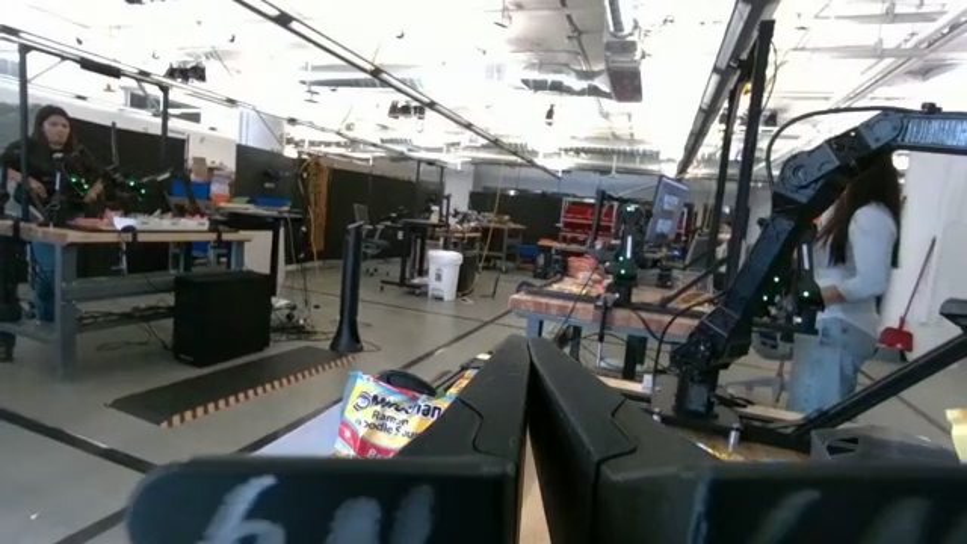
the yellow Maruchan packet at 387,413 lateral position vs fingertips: Left by 0.104 m
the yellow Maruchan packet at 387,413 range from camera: 0.457 m
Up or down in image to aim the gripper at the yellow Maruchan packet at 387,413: Down
